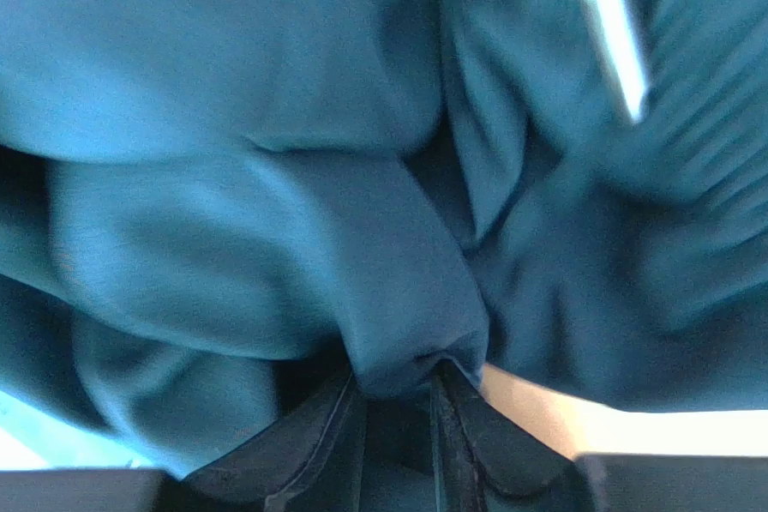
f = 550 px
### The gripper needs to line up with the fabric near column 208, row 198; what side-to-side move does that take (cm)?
Should be 4.0 cm left.

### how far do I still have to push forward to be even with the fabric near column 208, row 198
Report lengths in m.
Around 0.011 m forward.

